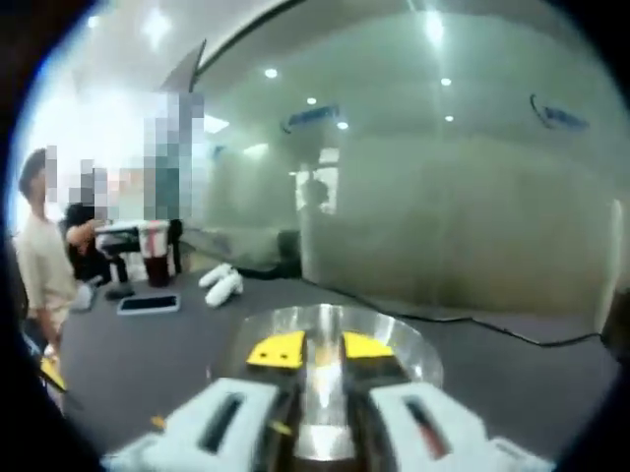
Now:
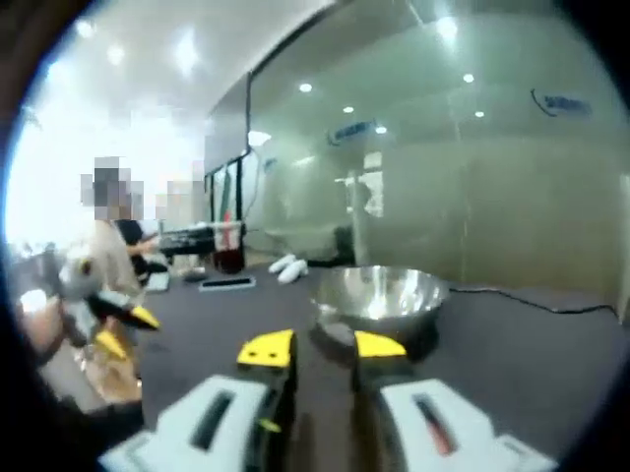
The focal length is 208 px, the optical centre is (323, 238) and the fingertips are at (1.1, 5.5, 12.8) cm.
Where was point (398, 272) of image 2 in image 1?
[350, 316]
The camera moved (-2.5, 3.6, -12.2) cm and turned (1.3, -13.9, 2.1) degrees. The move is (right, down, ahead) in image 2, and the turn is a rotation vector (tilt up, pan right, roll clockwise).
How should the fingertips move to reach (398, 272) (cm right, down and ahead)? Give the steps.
Match in image 1: (350, 316)
Lens distortion: small
Without the rotation = (350, 316) rotated by (-1.3, 13.9, -2.1) degrees = (408, 325)
Parallax in y = 325 - 272 = 53 px
Pixels from centre = 325 - 238 = 87 px
Depth = (focal length × move down - pixels from centre × move ahead) / parallax = (208 × 3.6 - 87 × (-12.2)) / 53 = (748.8 - (-1061.4)) / 53 = 1810.2 / 53 = 34.2 cm
Right of the camera ≈ 13.0 cm
Down from the camera ≈ 6.0 cm
From the fingertips = (right, down, depth) - fingertips = (13.0, 6.0, 34.2) - (1.1, 5.5, 12.8) = (11.9, 0.5, 21.4) cm
Between the fingers? no
